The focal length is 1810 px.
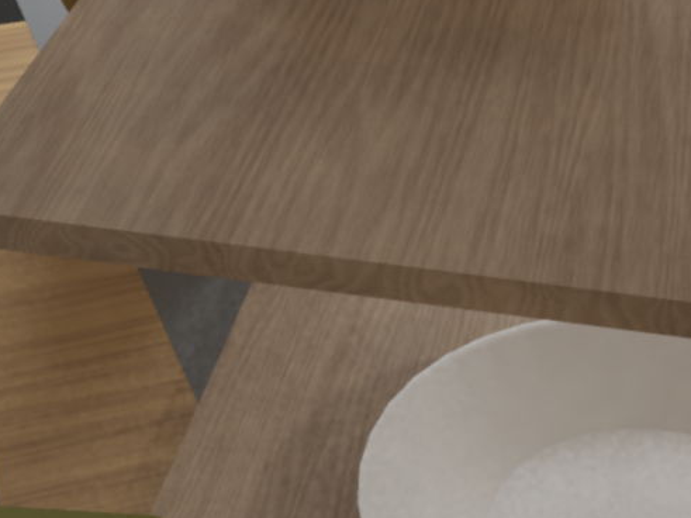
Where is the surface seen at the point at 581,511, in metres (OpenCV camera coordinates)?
(0.075, 0.080, 0.569)

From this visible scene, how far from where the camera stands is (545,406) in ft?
1.981

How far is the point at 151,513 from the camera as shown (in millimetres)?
573

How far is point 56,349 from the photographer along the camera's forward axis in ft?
2.155

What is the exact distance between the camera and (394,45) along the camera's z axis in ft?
1.389

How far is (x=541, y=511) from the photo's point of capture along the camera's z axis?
569 mm

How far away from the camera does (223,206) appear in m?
0.365

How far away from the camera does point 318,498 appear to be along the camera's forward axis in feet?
1.899

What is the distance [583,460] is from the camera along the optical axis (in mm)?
589

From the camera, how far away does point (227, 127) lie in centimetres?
39.1

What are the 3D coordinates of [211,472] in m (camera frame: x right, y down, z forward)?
(-0.043, 0.069, 0.589)
